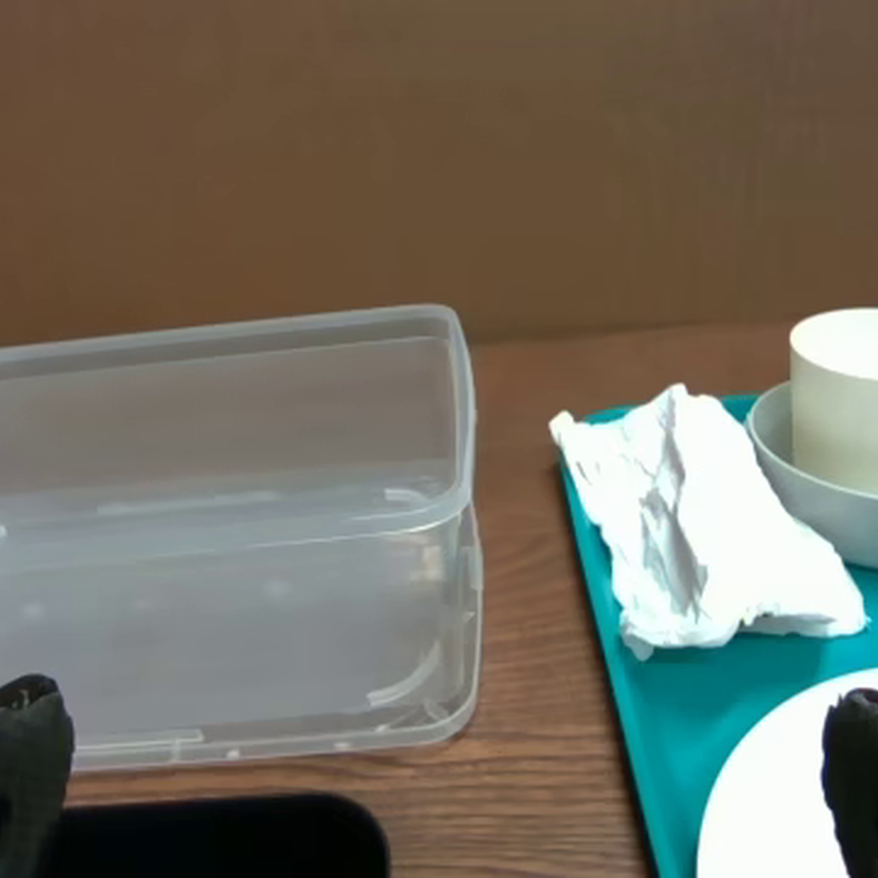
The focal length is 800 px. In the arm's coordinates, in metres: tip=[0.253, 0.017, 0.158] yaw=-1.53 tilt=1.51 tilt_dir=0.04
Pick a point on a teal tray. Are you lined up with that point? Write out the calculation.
Teal tray: pixel (696, 693)
Where the gripper would land if lowered straight down: below the image
Gap right in the image ≈ 0.079 m
Gap up in the image ≈ 0.146 m
Image right, in the arm's axes = (cos(yaw), sin(yaw)) = (cos(-1.53), sin(-1.53)) = (0.041, -0.999)
Image up, in the arm's axes = (-sin(yaw), cos(yaw)) = (0.999, 0.041)
Move = gap right × image right + gap up × image up = 0.079 × (0.041, -0.999) + 0.146 × (0.999, 0.041) = (0.149, -0.073) m
Goal = tip + move = (0.253, 0.017) + (0.149, -0.073) = (0.402, -0.056) m
Distance to move = √(0.149² + (-0.073)²) = 0.166 m
Lined up (within 0.02 m)? 0.166 ≥ 0.02, so no
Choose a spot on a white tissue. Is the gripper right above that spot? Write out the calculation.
White tissue: pixel (723, 564)
Where the gripper would land if lowered straight down: below the image
Gap right in the image ≈ 0.092 m
Gap up in the image ≈ 0.166 m
Image right, in the arm's axes = (cos(yaw), sin(yaw)) = (cos(-1.53), sin(-1.53)) = (0.041, -0.999)
Image up, in the arm's axes = (-sin(yaw), cos(yaw)) = (0.999, 0.041)
Move = gap right × image right + gap up × image up = 0.092 × (0.041, -0.999) + 0.166 × (0.999, 0.041) = (0.170, -0.085) m
Goal = tip + move = (0.253, 0.017) + (0.170, -0.085) = (0.423, -0.068) m
Distance to move = √(0.170² + (-0.085)²) = 0.190 m
Lined up (within 0.02 m)? 0.190 ≥ 0.02, so no
